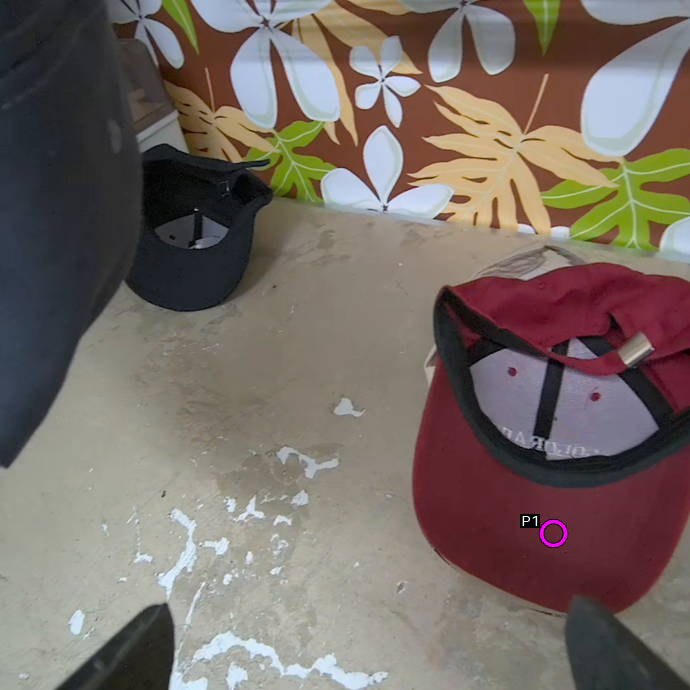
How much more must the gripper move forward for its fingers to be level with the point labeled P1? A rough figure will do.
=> 6 in.
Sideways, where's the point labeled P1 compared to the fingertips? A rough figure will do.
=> 5 in to the right.
